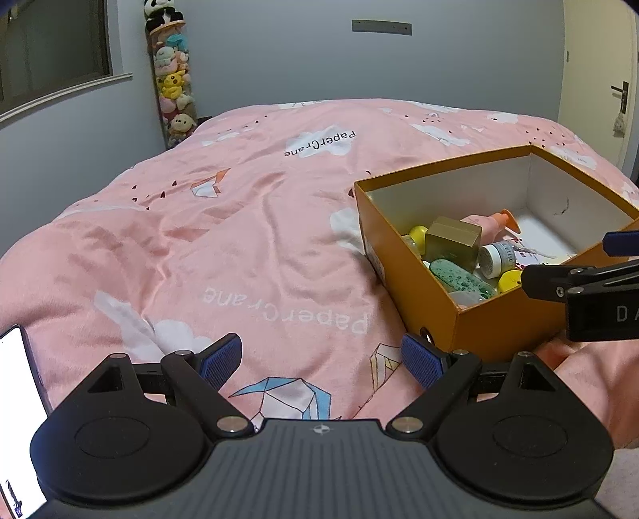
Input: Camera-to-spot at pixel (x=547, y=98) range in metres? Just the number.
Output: 1.68
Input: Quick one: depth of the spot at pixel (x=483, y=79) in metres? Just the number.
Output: 1.70
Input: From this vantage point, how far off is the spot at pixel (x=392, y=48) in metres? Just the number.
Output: 1.64
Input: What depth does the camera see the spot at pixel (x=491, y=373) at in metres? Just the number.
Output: 0.08
